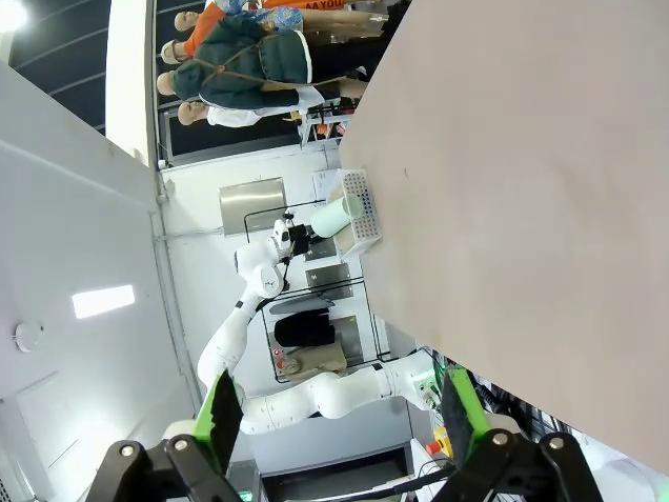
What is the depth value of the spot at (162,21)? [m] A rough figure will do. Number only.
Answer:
3.96
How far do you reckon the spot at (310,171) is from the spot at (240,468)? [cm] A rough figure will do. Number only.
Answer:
360
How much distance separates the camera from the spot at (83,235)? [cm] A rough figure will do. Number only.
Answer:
245
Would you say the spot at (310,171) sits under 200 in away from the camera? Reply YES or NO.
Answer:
YES
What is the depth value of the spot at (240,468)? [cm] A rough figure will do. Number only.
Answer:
390
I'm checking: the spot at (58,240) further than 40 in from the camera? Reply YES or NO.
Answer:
YES
